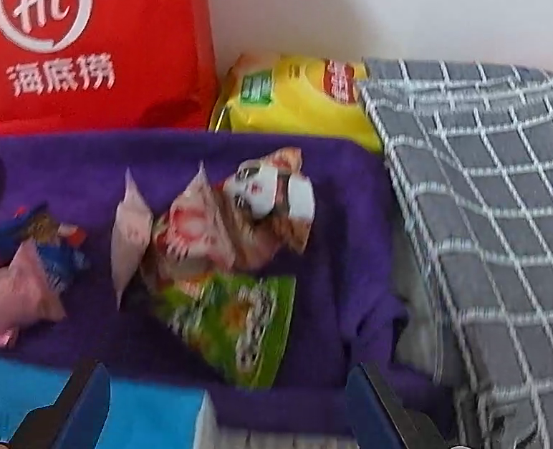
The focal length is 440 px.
Input: the camera and the point at (220,199) less than 100 mm apart?
Output: no
Input: how far away is the point at (539,356) from the camera in this shot
Report lengths in millimetres.
Output: 204 mm
Input: What's the distance to the point at (422,82) from the camera position (millimetres)?
Output: 356 mm
Input: Under 680 mm from the camera, the point at (517,167)?
Output: yes
